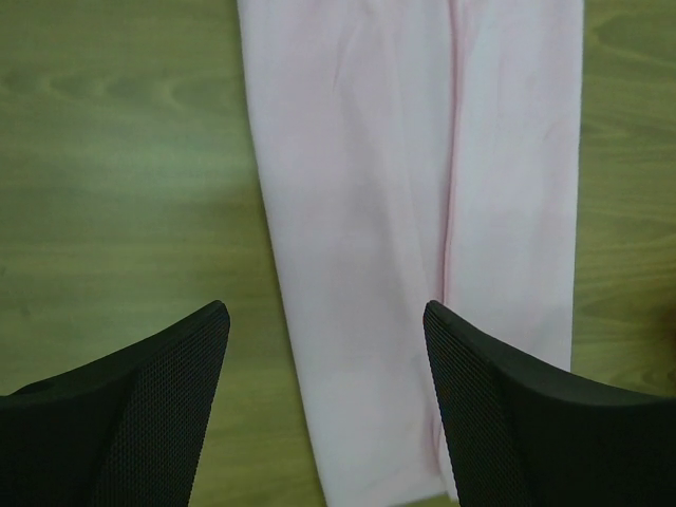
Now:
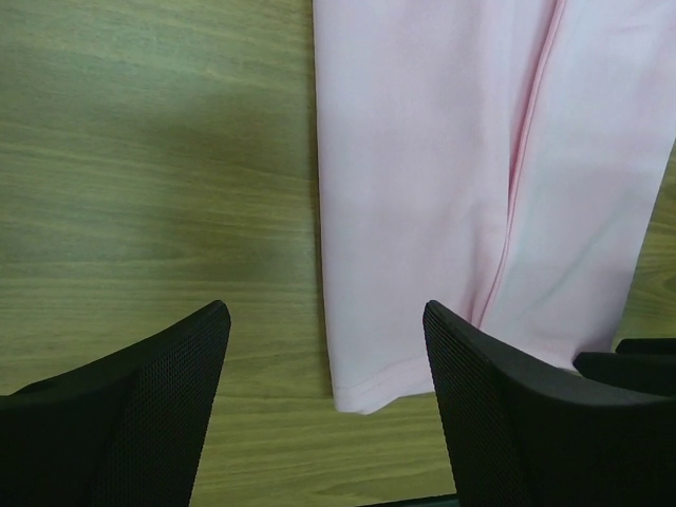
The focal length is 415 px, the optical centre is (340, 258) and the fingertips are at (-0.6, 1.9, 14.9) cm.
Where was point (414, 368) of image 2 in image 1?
[397, 481]
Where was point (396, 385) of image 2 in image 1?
[383, 497]
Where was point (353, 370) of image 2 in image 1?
[342, 493]
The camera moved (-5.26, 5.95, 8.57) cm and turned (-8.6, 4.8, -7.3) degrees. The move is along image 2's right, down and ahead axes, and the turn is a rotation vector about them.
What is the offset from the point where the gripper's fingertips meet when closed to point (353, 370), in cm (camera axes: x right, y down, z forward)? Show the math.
Match in image 1: (342, 493)
Lens distortion: small
Without the rotation = (342, 493) rotated by (8.6, -4.8, 7.3) degrees = (284, 414)
Parallax in x = 284 - 353 = -69 px
Pixels from centre = 284 - 340 = -56 px
Depth = (focal length * move right - pixels from centre * move ahead) / parallax = (415 * (-5.26) - (-56) * 8.57) / (-69) = (-2182.9 - (-479.92)) / (-69) = -1702.98 / (-69) = 24.7 cm
Right of the camera = (x - centre x) * depth / focal length = (353 - 340) * 24.7 / 415 = 0.8 cm
Down from the camera = (y - centre y) * depth / focal length = (370 - 258) * 24.7 / 415 = 6.7 cm
Offset = (right, down, depth) - fingertips = (0.8, 6.7, 24.7) - (-0.6, 1.9, 14.9) = (1.4, 4.8, 9.8) cm
Is that point where the fingertips would close? no
